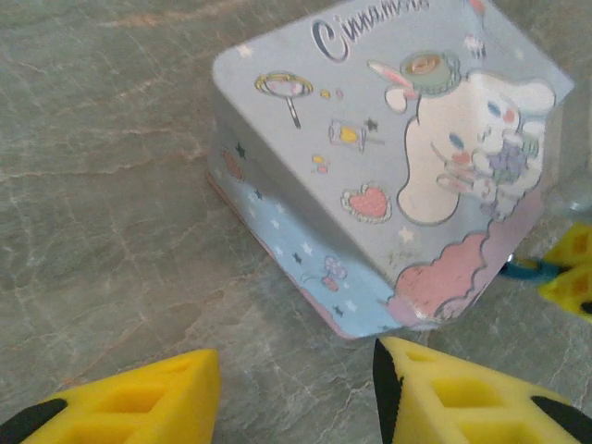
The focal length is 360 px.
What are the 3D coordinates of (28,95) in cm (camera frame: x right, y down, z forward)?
(-13.7, -6.6, 18.8)

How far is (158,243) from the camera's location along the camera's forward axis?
177 mm

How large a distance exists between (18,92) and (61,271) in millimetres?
102

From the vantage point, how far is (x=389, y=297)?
0.12 m

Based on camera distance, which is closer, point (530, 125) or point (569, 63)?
point (530, 125)

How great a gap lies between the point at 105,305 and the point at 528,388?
0.515ft

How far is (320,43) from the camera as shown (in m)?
0.15

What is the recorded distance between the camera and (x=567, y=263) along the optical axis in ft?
0.57

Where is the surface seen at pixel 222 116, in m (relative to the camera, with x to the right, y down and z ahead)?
(-0.027, -0.041, 0.140)

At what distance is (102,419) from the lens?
0.196ft

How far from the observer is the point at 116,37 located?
0.712ft

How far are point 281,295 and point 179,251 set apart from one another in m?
0.06

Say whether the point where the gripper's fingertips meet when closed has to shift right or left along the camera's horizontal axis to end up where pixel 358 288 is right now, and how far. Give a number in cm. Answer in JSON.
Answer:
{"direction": "right", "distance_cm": 2.4}

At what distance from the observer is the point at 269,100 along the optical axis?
0.437ft

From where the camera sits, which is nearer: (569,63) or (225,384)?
(225,384)

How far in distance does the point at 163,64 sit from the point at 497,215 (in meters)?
0.20

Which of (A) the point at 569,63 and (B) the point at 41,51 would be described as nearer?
(B) the point at 41,51

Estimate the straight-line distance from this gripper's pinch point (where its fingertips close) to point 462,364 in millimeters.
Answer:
39

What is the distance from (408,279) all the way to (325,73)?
0.09 m

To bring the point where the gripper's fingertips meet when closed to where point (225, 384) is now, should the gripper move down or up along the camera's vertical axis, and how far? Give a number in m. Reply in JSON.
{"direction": "down", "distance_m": 0.037}

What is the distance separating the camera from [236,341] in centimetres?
16.9

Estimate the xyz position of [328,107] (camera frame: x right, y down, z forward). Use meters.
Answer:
(0.014, -0.044, 0.139)

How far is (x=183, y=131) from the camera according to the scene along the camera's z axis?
20.5 cm

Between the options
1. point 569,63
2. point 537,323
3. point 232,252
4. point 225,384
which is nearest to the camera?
point 225,384

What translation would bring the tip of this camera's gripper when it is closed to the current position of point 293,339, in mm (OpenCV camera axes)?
(0, 22, 83)

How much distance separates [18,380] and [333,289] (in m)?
0.13

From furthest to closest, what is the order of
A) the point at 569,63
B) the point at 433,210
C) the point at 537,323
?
1. the point at 569,63
2. the point at 537,323
3. the point at 433,210
